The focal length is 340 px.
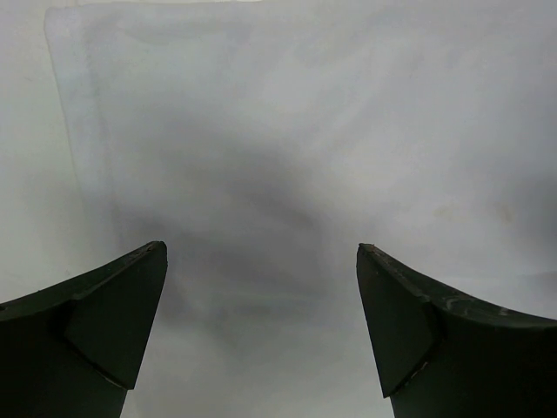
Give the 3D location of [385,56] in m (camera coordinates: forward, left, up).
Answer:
(0.178, -0.059, 0.082)

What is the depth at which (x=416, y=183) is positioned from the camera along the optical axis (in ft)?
0.642

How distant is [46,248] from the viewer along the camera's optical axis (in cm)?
20.3

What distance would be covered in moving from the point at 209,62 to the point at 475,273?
20.1 centimetres

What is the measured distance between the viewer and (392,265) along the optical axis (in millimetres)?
113

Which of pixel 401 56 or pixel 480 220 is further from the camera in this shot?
pixel 480 220

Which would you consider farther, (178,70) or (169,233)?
(169,233)

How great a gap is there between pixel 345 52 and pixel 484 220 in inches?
5.02

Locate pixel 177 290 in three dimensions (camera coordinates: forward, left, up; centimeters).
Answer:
(21.1, 5.8, -4.8)

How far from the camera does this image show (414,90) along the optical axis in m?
0.182

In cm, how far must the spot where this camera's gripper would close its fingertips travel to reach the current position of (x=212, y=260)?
6.6

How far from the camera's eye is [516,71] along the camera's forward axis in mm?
181

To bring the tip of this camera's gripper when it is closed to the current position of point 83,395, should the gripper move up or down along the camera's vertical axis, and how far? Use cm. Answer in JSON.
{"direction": "down", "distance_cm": 3.1}

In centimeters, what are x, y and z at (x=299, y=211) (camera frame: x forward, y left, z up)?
(19.9, -1.6, 0.1)

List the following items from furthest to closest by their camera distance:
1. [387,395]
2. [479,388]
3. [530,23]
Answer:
[530,23]
[387,395]
[479,388]

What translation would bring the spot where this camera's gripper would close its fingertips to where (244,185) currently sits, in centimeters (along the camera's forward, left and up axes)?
(4.5, 1.0, 3.2)

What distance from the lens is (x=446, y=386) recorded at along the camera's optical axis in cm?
7.2

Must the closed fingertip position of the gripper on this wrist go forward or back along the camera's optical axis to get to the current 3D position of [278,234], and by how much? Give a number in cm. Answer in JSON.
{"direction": "forward", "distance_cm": 5.3}

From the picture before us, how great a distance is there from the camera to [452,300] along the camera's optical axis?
0.084m

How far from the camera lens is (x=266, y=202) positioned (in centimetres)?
19.7

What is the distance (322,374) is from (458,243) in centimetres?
12.3

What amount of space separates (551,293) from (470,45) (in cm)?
16.2

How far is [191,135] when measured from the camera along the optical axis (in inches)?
7.35

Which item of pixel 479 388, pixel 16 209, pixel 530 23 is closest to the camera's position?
pixel 479 388

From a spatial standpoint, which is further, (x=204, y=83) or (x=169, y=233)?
(x=169, y=233)

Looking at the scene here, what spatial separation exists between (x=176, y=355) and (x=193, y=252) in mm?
75

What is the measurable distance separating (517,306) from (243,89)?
218mm
